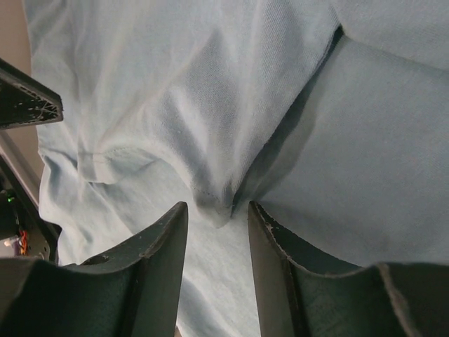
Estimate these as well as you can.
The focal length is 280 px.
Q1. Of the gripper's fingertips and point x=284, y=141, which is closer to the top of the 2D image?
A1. Point x=284, y=141.

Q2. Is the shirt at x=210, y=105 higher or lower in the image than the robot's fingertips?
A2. Higher.

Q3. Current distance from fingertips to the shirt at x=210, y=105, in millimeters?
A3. 54 millimeters.

